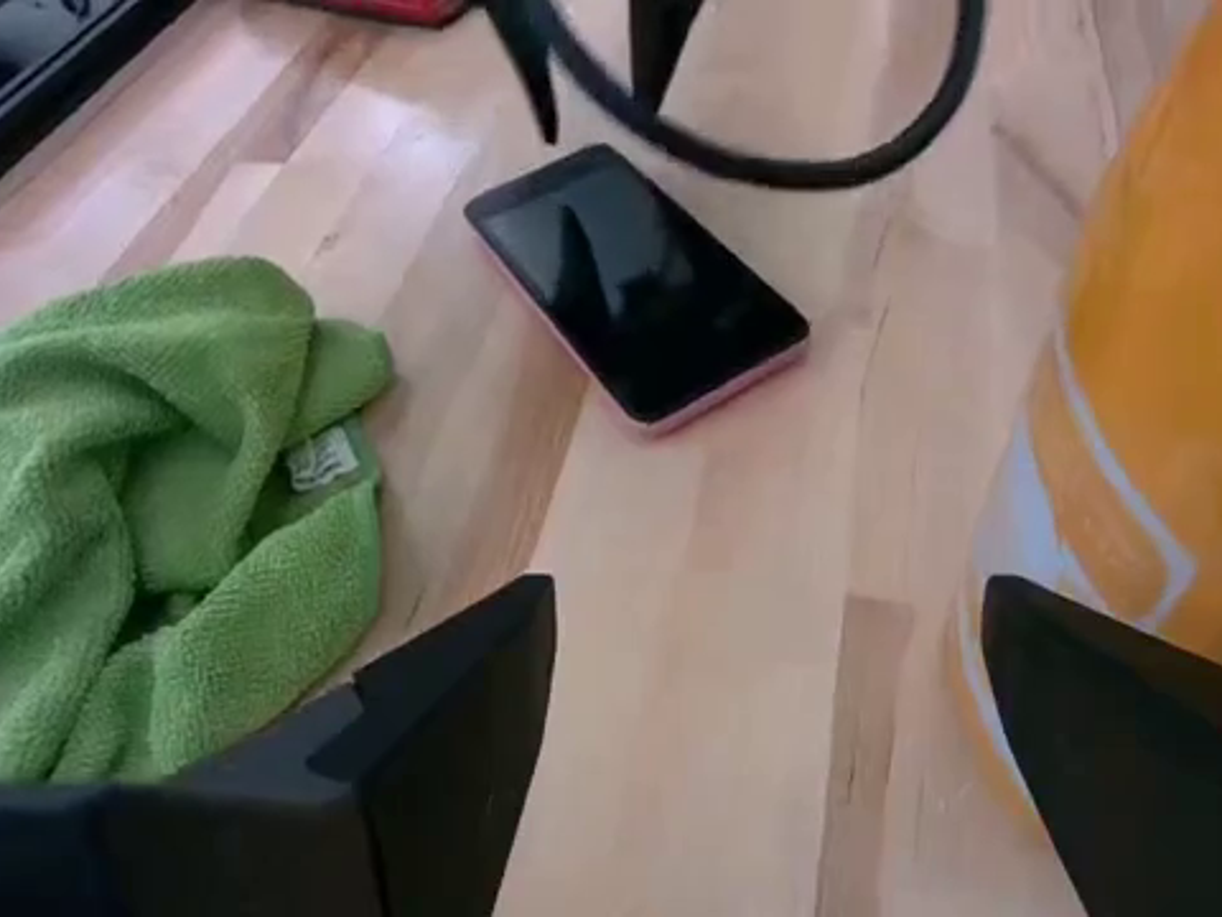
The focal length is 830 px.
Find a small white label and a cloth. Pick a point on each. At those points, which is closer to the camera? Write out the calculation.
Small white label: pixel (322, 459), depth ≈ 27.5 cm
Cloth: pixel (123, 594), depth ≈ 22.6 cm
Comparison: 22.6 < 27.5
Closer: cloth
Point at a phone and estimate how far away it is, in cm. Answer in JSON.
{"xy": [678, 329], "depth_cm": 29.7}
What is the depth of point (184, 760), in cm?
21.1
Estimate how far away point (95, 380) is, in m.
0.230
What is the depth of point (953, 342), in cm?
29.6
